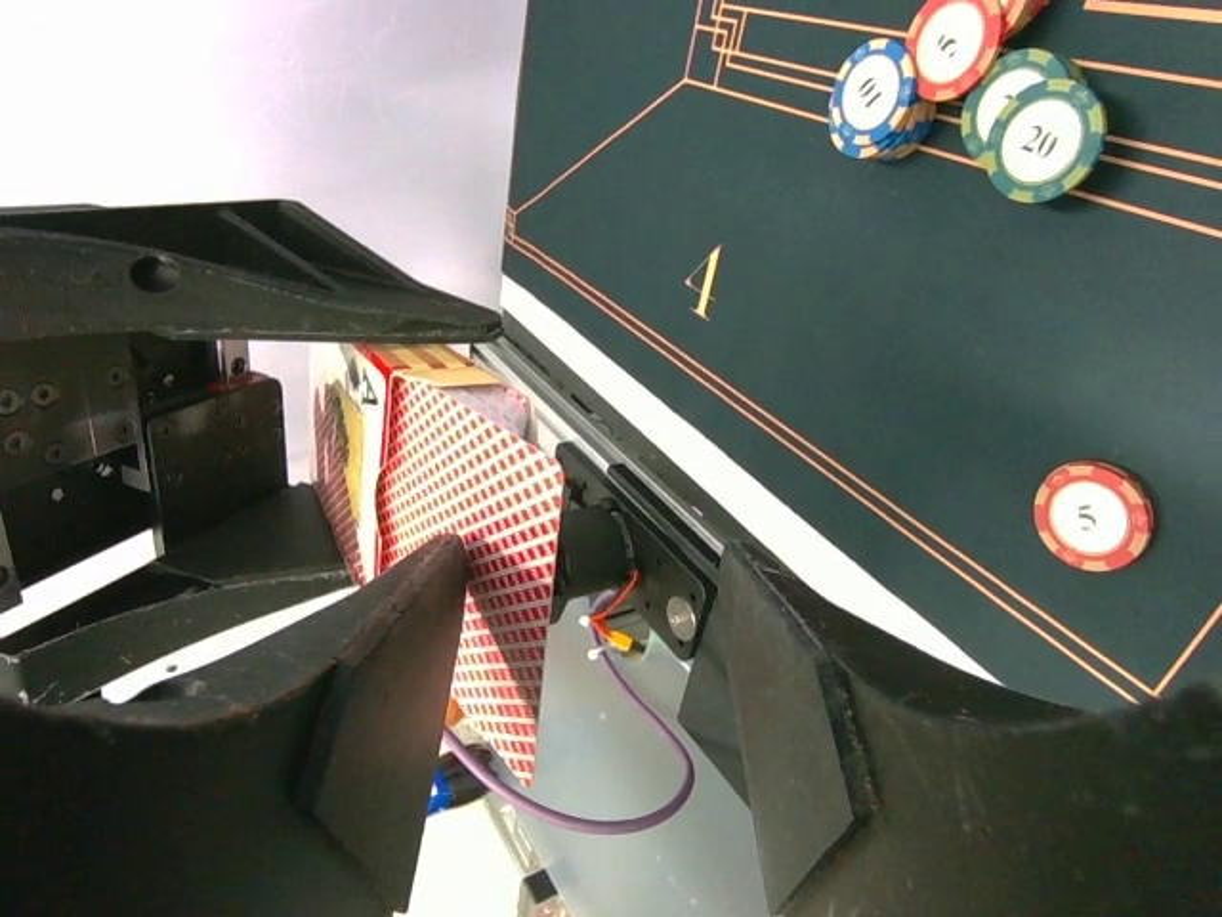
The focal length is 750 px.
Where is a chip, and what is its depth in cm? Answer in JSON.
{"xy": [1093, 507], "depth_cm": 27.2}
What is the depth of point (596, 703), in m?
0.648
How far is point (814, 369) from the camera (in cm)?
38.5
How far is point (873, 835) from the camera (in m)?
0.067
